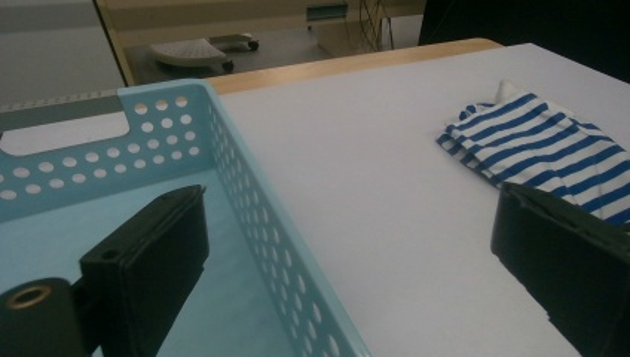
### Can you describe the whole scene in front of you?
A light blue plastic basket with round holes sits on the left of a white tabletop, and a blue and white striped cloth lies on the right. Two dark gripper fingers show at the left and right edges of the view. Past the wooden edge of the table, part of a wheeled base can be seen on the floor.

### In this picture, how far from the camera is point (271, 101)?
15.6 in

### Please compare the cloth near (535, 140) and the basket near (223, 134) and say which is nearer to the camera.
the basket

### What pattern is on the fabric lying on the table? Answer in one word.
Stripes

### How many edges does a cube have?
A cube has twelve edges.

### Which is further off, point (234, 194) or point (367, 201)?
point (367, 201)

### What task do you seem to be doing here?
I may be moving fabric into or out of a basket, though the photo alone doesn't make that certain.

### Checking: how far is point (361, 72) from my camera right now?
18.6 in

